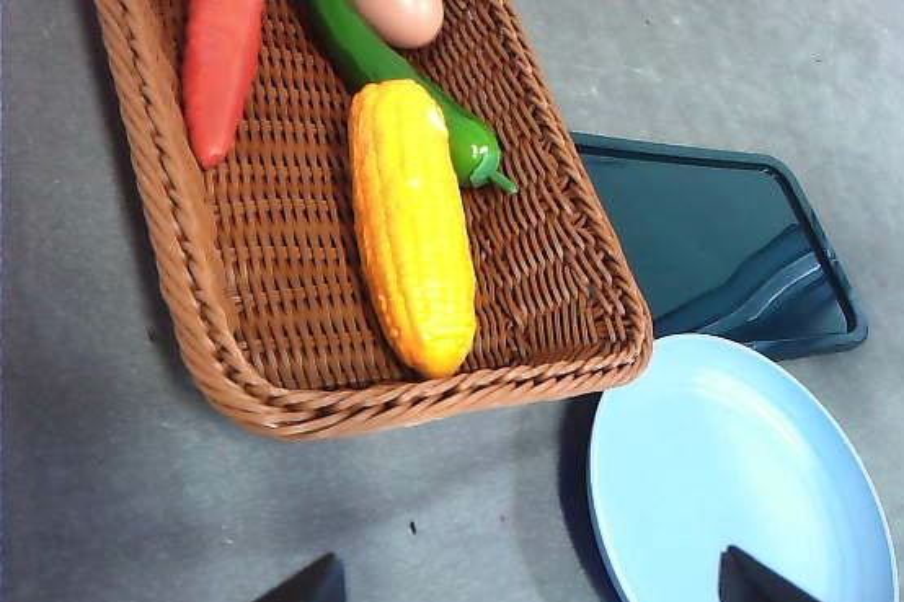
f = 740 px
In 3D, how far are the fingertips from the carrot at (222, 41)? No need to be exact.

29 centimeters

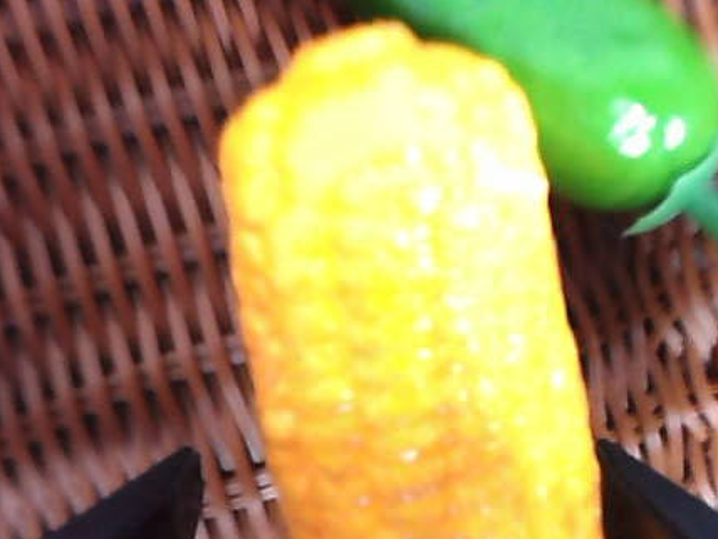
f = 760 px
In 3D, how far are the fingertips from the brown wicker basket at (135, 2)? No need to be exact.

9 centimeters

